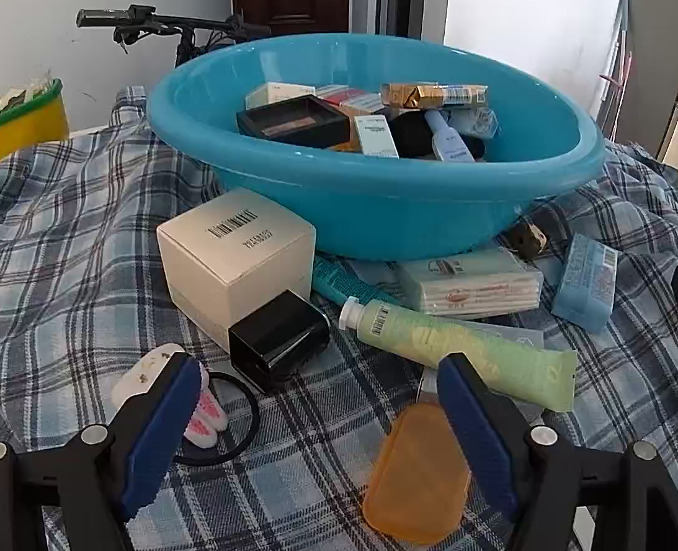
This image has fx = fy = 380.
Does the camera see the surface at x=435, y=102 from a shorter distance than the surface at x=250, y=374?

no

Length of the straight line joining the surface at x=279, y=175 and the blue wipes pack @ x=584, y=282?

Roughly 20.3 centimetres.

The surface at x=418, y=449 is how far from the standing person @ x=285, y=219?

I can't find the standing person in this picture.

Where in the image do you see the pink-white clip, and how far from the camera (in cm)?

x=206, y=417, 15.4 centimetres

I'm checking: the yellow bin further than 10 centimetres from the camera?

yes

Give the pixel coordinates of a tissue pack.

x=472, y=282

